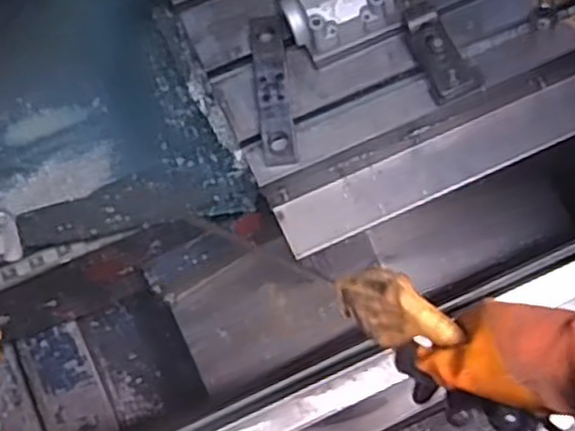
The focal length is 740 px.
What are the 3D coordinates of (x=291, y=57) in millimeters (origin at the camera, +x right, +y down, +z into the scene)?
(13, -197, 1012)

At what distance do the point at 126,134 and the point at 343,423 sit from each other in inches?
28.30

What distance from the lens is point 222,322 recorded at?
4.098 feet

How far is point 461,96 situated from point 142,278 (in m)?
0.586

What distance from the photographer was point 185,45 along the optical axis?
43.06 inches

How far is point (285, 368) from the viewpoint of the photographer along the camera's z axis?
1226 mm

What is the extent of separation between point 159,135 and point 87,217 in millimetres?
164

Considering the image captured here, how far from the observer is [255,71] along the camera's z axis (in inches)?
39.92

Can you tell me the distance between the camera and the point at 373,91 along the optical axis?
100.4 cm

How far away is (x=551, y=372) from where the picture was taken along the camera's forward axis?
40.8 cm

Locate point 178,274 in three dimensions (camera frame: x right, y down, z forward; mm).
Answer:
(-165, 99, 1225)

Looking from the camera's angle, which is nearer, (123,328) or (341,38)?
(341,38)

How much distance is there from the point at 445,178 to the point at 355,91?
164mm

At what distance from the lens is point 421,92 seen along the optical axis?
0.984 metres

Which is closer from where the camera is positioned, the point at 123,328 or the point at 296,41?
the point at 296,41

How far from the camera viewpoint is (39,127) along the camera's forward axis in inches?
48.61

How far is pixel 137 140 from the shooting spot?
3.892ft

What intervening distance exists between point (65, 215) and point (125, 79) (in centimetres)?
23.6

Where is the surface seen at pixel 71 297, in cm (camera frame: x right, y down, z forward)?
(-32.8, 13.6, 124.7)

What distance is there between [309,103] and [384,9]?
0.493 feet
